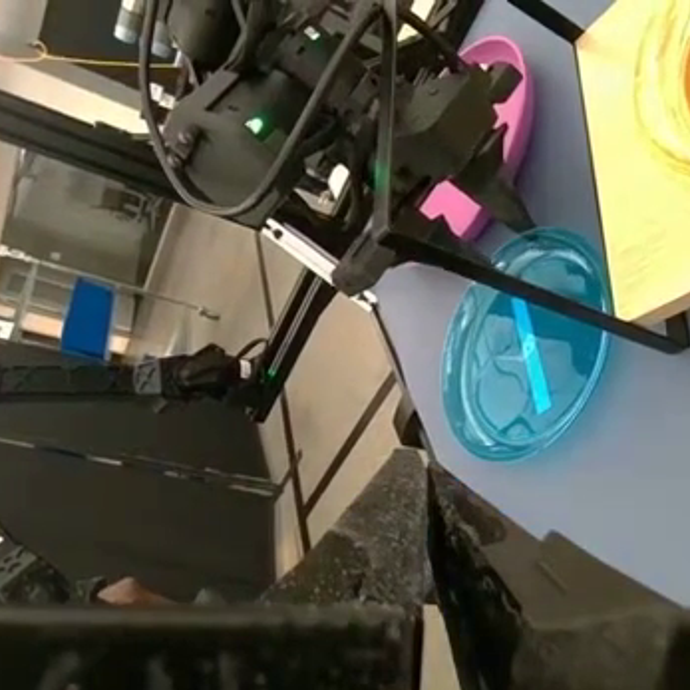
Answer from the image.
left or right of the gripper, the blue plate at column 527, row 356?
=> My answer: right.
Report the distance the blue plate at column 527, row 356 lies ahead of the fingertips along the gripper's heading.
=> About 299 mm along the axis.
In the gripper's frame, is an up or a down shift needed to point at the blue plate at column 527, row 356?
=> It's down in the gripper's frame.
